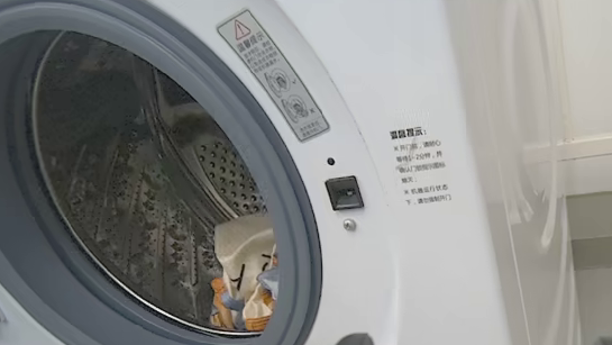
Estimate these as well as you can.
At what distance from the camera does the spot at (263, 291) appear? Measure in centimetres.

Roughly 56.8 centimetres from the viewpoint.

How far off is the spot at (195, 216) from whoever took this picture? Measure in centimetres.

Roughly 80.5 centimetres.

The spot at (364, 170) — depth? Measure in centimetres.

The camera is 35.5 centimetres from the spot at (364, 170).

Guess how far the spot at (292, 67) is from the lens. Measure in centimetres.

Around 35.3 centimetres.

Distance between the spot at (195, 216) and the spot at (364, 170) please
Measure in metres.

It comes to 0.488 metres.

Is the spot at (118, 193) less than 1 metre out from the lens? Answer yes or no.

yes

